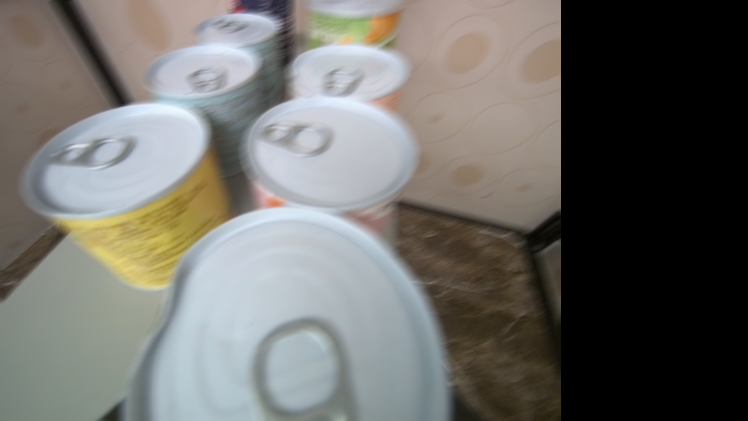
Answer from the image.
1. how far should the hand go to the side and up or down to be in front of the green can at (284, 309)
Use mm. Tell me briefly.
1 mm left and 37 mm up, then it's aligned.
